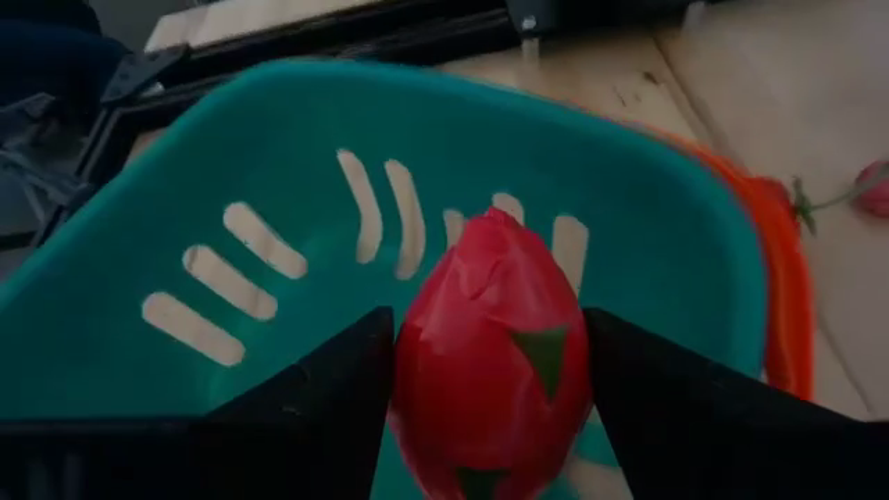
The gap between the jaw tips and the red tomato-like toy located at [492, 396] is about 2.4 centimetres.
